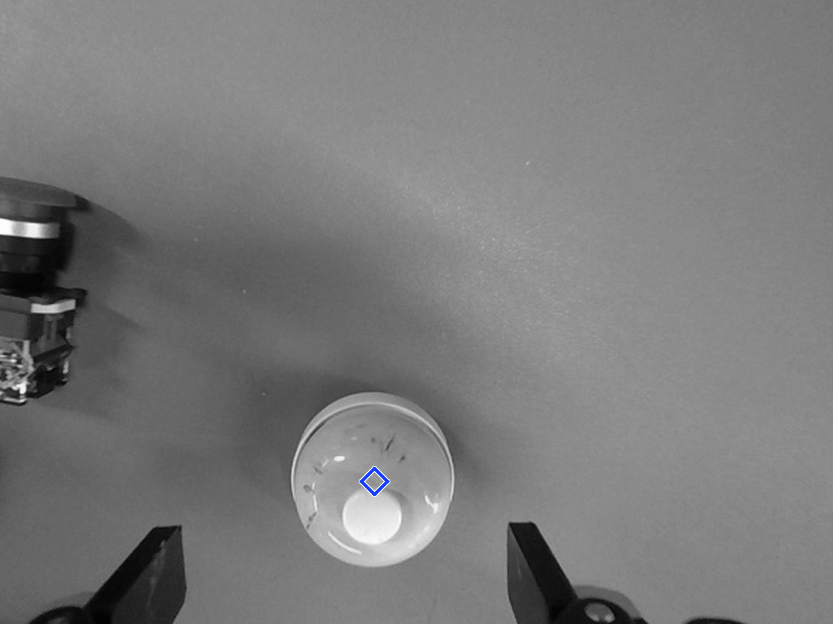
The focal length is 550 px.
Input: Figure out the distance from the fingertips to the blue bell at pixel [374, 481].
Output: 0.026 m
